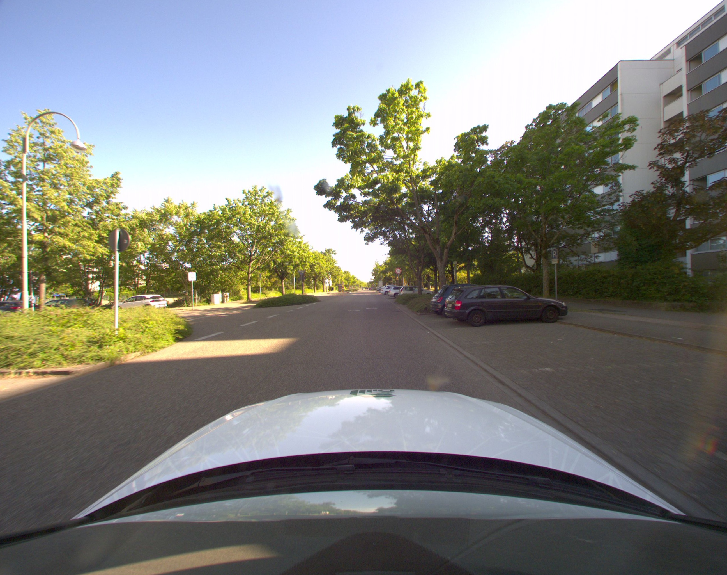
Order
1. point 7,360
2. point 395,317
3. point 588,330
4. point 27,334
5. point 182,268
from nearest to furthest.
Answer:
point 7,360
point 27,334
point 588,330
point 395,317
point 182,268

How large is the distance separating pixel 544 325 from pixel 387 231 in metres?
16.7

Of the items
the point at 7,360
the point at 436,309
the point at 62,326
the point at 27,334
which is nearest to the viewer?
the point at 7,360

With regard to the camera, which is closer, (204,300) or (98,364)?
(98,364)

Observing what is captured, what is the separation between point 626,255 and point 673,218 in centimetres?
2519

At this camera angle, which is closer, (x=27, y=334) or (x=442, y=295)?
(x=27, y=334)

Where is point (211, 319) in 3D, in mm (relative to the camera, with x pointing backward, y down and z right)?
(-14685, 1815, -8481)

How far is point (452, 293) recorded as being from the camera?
10.4m

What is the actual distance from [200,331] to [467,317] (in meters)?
9.98

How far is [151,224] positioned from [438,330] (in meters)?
29.4

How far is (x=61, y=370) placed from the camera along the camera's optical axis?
5080 mm

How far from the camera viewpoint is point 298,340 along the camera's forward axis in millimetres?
7782

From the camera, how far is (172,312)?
9.27 m

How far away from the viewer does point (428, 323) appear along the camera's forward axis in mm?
10752

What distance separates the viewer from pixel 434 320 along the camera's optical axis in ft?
38.0

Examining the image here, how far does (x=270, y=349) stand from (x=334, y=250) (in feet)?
182

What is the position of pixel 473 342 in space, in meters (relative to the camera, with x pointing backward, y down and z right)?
(-7.01, 1.44, 2.71)

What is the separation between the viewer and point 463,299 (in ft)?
31.3

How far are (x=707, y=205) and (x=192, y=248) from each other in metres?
35.5

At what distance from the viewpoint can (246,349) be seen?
22.1 feet

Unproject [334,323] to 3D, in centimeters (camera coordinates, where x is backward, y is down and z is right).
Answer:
(-1153, 157, -143)

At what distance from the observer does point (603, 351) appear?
5.53m

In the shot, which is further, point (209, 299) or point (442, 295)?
point (209, 299)
